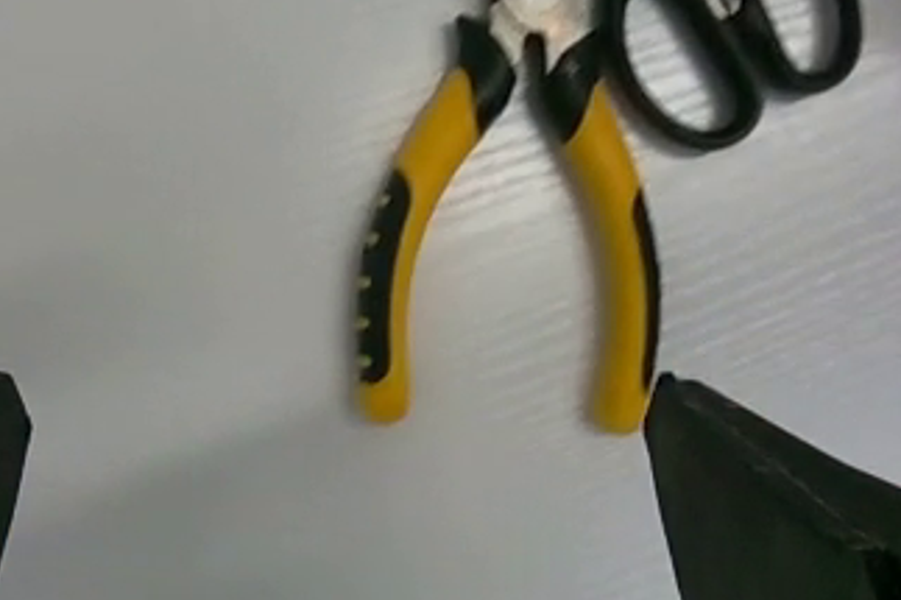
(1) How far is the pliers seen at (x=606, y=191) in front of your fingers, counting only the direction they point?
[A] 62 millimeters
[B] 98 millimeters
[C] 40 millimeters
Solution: [B]
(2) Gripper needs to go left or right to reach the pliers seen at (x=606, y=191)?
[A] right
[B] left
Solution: [A]
